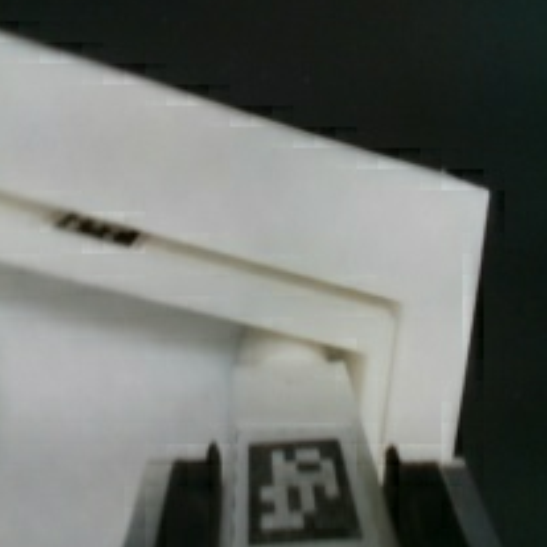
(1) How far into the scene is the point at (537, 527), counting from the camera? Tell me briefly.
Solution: Around 6.1 inches.
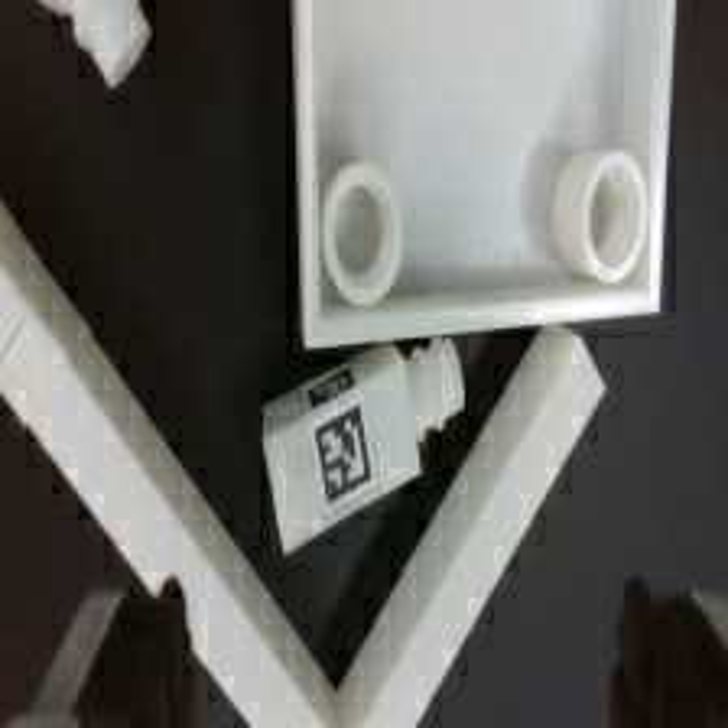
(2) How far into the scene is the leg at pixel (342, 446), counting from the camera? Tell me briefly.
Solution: Around 8.5 inches.
